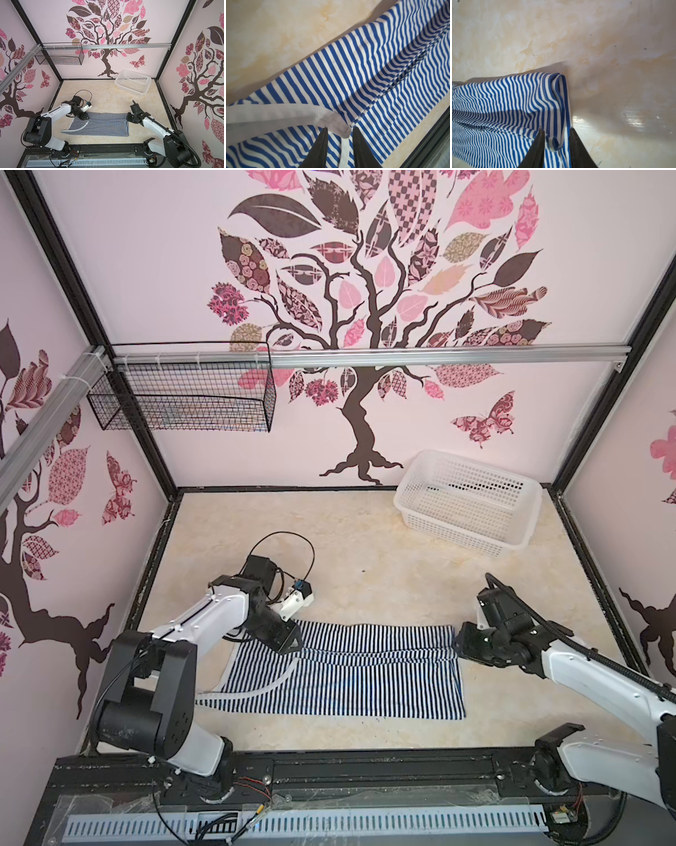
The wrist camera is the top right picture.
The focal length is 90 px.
Operator: Is distance camera to the spot at (544,104) smaller than 50 millimeters? Yes or no?
Robot: No.
Operator: Taking depth into account, what's the distance between the spot at (503,97) and the curled blue hem at (561,101)? (in millimetres) Leave out the unit.
Robot: 109
Operator: Find the depth of the curled blue hem at (561,101). (in millimetres) Leave out the unit.
Robot: 120
